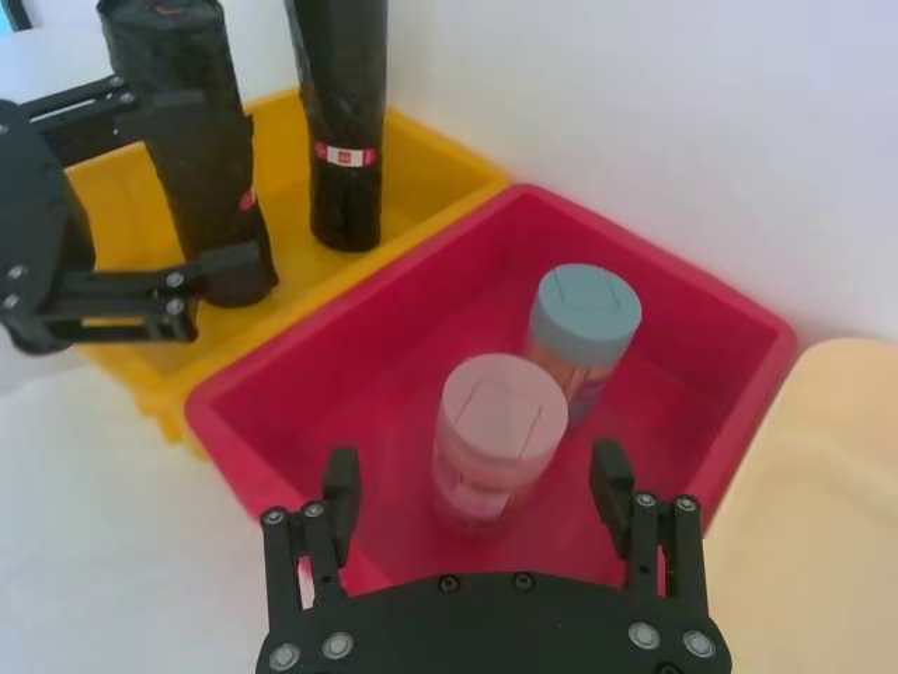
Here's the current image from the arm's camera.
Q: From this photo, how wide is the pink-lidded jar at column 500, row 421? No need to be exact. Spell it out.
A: two inches
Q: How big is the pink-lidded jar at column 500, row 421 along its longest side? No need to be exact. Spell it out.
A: three inches
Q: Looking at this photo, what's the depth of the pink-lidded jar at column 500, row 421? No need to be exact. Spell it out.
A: eight inches
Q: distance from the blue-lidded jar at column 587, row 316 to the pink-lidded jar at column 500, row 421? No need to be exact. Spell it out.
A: three inches
